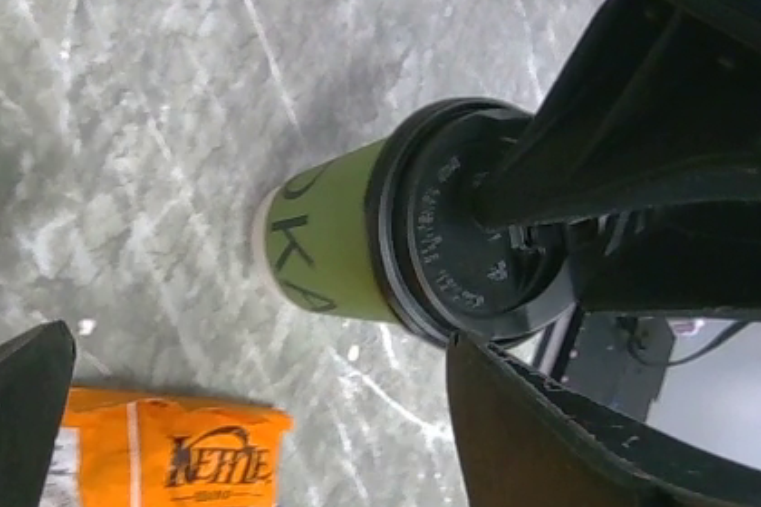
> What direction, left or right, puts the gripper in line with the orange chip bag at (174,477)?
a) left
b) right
a
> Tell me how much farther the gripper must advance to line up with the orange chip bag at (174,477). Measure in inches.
1.0 in
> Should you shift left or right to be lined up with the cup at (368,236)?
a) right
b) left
a
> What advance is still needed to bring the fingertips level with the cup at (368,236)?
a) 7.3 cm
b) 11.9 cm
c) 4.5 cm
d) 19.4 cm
a
